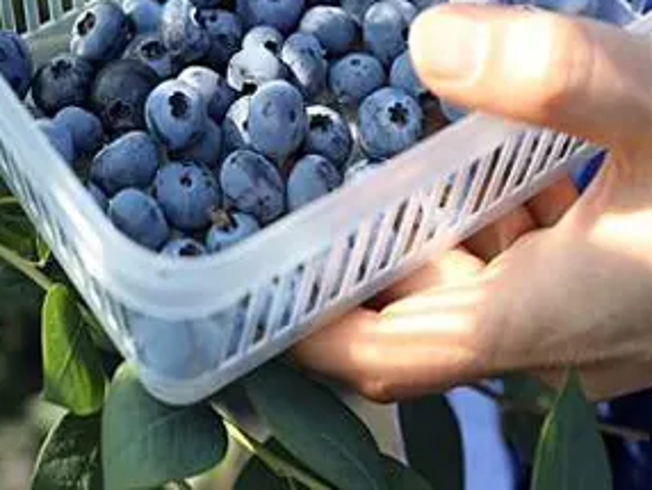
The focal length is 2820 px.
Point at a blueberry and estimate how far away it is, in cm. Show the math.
Location: (276, 119)
Endpoints: (274, 160), (279, 80)
Span in the image = sqrt((279 - 274)^2 + (160 - 80)^2) = 80 px
True span: about 1.7 cm
Distance = focal length * true span / span in the image = 2820 * 1.7 / 80 = 59.9 cm
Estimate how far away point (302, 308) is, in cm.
56.2
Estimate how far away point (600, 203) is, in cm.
56.0
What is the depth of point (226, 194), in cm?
58.2
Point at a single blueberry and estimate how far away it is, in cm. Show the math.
Location: (251, 185)
Endpoints: (226, 158), (276, 217)
Span in the image = sqrt((276 - 226)^2 + (217 - 158)^2) = 77 px
True span: about 1.6 cm
Distance = focal length * true span / span in the image = 2820 * 1.6 / 77 = 58.6 cm
